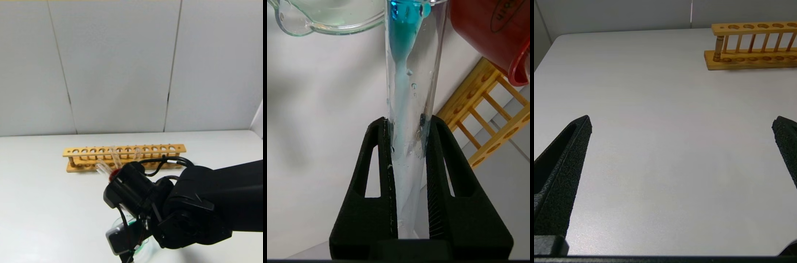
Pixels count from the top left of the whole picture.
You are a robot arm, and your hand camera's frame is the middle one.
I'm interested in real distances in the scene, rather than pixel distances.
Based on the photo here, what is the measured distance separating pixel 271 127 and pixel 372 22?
12.9 centimetres

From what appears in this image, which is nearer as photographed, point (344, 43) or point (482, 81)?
point (344, 43)

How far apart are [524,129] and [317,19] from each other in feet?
1.469

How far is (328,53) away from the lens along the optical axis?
6.84 inches

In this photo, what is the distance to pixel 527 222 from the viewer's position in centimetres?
48.3

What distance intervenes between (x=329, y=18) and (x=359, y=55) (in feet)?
0.139

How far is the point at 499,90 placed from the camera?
41.7 centimetres

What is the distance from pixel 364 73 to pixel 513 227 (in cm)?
47.1

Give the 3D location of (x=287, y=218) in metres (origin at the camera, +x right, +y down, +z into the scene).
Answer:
(-0.174, 0.136, 0.360)

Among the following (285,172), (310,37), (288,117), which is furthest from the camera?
(285,172)

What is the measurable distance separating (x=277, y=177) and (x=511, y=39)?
0.255 metres

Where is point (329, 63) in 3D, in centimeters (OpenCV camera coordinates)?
(-5.3, -5.2, 18.1)

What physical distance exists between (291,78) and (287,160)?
10.9 cm

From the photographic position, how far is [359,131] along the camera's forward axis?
0.928 feet

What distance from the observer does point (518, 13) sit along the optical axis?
0.129 metres

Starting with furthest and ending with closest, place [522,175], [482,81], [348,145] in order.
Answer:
1. [522,175]
2. [482,81]
3. [348,145]

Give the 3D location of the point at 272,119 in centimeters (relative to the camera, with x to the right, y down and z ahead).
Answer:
(-10.4, -1.0, 19.0)

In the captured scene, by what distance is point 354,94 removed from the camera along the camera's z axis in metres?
0.225

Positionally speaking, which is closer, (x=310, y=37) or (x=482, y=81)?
(x=310, y=37)

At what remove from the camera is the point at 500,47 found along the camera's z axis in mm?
145

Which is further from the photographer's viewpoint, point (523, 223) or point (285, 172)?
point (523, 223)

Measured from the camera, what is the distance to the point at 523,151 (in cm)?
47.9

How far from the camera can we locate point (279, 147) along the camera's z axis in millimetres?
223
